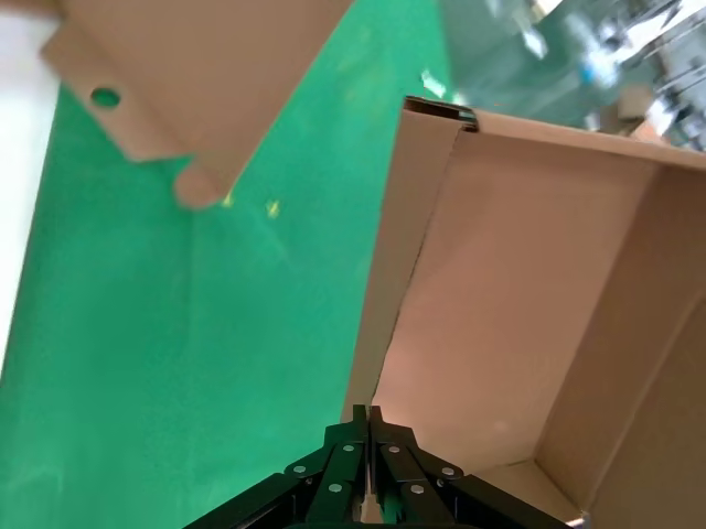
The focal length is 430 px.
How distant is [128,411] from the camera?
33.3cm

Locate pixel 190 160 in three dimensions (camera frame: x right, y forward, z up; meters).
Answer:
(-0.170, 0.444, 0.110)

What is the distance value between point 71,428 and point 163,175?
239 millimetres

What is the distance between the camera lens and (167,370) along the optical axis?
1.182ft

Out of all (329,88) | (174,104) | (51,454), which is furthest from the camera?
(329,88)

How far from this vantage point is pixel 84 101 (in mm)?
398

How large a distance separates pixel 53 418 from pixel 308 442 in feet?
0.689

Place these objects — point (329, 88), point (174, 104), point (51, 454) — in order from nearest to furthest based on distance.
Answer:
point (51, 454) < point (174, 104) < point (329, 88)

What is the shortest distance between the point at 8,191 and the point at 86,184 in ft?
0.183

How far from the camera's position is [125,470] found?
0.319 metres

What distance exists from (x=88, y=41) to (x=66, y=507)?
15.99 inches

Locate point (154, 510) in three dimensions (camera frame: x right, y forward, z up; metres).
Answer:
(-0.151, 0.322, -0.184)

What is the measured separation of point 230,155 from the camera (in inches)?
16.18

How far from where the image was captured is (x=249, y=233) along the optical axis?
1.531 feet

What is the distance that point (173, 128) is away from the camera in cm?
42.9

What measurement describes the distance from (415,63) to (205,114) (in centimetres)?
57.1

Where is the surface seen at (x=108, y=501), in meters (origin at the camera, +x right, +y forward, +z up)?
(-0.177, 0.307, -0.169)

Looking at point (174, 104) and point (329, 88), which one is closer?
point (174, 104)

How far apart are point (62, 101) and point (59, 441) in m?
0.290

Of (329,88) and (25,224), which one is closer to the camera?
(25,224)

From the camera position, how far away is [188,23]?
35.0cm

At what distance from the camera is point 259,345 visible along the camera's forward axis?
0.418 meters
